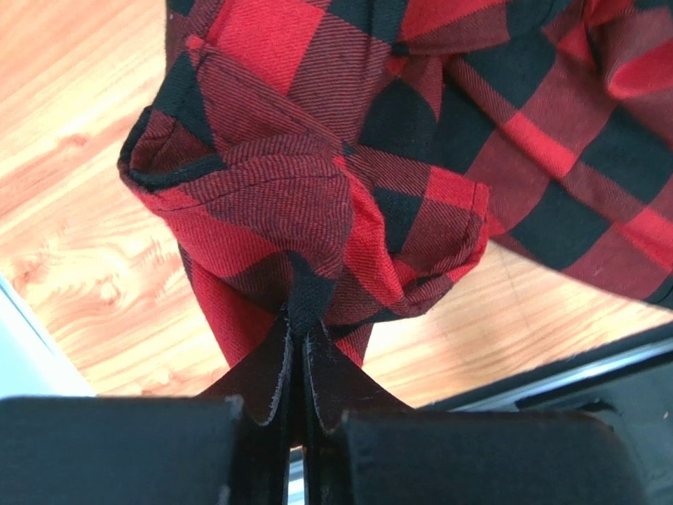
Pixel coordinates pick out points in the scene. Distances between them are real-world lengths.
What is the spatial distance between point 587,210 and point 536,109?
0.199 ft

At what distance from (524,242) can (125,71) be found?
24.1 centimetres

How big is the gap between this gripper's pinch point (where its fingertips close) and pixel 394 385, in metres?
0.180

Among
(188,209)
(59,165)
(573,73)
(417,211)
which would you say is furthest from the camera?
(59,165)

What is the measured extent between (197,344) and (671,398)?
30.2 cm

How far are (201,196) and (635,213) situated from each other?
0.699 feet

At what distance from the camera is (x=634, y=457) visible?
300mm

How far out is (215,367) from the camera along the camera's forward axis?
0.316 m

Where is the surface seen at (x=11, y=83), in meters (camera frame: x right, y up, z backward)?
(-0.195, 0.102, -0.257)

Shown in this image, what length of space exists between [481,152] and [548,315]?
0.367ft

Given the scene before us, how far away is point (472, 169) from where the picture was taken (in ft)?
0.780

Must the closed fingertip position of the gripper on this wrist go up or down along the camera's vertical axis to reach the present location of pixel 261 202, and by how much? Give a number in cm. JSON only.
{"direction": "up", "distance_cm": 3.4}

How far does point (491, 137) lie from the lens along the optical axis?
232 mm

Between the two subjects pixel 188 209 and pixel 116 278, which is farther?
pixel 116 278

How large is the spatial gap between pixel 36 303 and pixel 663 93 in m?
0.388

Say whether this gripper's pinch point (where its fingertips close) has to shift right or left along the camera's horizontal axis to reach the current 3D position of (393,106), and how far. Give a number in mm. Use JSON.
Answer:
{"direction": "right", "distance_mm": 35}

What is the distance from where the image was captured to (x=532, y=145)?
224 mm

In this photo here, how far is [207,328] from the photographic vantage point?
30.5cm

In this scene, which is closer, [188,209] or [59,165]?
[188,209]

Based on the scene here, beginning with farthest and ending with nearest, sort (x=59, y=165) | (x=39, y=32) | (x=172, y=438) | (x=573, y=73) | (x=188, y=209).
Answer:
(x=59, y=165), (x=39, y=32), (x=573, y=73), (x=188, y=209), (x=172, y=438)

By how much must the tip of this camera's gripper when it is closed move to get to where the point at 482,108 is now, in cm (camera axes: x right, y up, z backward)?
(8.1, 8.9, -7.3)

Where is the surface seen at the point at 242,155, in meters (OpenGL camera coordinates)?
(-0.025, 0.025, -0.117)

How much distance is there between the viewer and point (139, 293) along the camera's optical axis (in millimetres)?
300

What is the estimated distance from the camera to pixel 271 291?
13.4cm

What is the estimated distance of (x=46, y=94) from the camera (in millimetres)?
258

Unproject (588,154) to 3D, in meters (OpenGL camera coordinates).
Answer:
(0.119, 0.046, -0.225)

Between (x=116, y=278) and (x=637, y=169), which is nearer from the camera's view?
(x=637, y=169)
